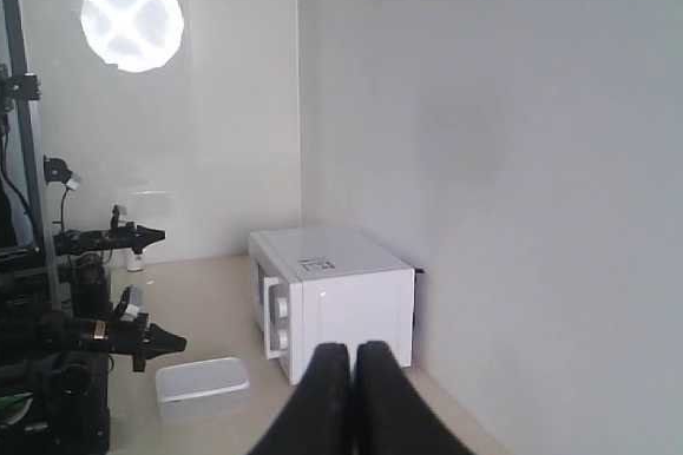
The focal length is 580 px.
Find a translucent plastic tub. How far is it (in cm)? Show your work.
Location: (203, 388)
Endpoints: (157, 397), (249, 382)
Size in pixels = sqrt((249 - 157)^2 + (397 - 382)^2) = 93 px
Actual size ≈ 17.8 cm
Distance from the camera = focal length * actual size / size in pixels = 580 * 17.8 / 93 = 111.0 cm
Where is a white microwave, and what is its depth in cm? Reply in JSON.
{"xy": [333, 294], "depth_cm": 123.6}
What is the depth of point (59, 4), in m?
1.735
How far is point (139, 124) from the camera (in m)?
1.890
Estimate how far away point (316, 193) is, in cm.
192.9
